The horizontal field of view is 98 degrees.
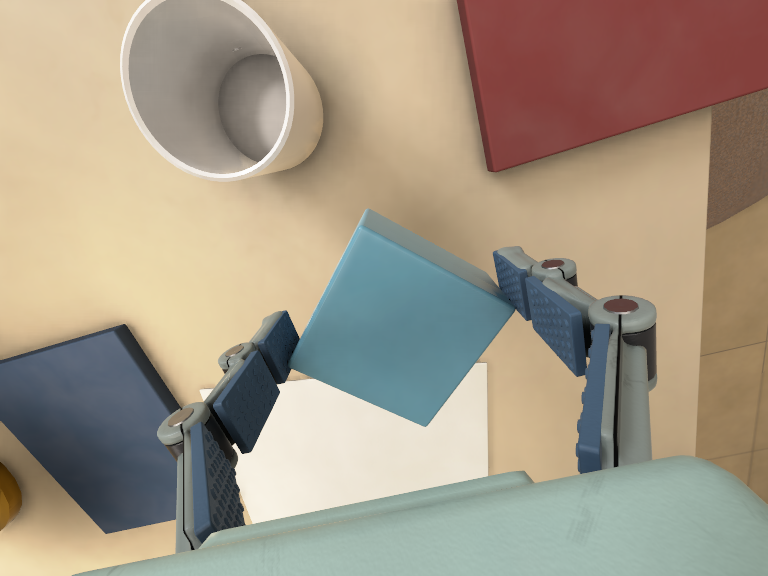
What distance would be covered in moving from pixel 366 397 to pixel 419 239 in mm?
86

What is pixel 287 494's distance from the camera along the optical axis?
15.99 inches

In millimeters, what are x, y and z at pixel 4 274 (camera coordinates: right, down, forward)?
(-350, -12, 308)

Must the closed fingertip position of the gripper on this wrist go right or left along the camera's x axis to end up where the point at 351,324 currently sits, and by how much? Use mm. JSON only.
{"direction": "left", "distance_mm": 19}

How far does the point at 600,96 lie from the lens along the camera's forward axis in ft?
0.758

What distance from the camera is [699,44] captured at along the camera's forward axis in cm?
21.9

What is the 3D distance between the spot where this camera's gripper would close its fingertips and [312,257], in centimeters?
15.0

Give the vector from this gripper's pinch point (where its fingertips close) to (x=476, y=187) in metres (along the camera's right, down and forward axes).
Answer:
(0.071, -0.094, 0.104)

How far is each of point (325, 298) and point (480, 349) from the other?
0.250 ft

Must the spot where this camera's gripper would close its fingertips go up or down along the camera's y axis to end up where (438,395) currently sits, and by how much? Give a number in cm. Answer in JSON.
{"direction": "down", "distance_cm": 4.3}

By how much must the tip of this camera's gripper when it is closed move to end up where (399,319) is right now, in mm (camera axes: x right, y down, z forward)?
(3, 3, -18)

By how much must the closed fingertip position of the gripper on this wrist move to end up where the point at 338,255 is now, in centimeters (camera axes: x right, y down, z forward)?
(-4.5, -4.0, 12.7)

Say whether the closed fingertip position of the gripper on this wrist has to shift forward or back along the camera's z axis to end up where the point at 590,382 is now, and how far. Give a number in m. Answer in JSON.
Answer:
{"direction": "back", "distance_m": 0.095}

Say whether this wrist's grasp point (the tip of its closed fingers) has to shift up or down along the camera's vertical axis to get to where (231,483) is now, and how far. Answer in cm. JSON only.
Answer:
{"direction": "down", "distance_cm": 4.8}

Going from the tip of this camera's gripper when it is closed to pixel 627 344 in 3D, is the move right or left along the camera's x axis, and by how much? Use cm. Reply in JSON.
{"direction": "right", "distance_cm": 6.2}

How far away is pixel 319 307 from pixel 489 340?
8.0 centimetres

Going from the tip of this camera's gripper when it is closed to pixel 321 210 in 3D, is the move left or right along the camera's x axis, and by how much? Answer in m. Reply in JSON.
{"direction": "left", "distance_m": 0.057}

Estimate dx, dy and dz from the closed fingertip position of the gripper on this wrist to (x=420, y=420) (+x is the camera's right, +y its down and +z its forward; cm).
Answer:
(1.5, 5.8, 0.4)

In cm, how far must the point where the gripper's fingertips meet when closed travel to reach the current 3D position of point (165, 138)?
15.7

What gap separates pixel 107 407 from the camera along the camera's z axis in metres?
0.344
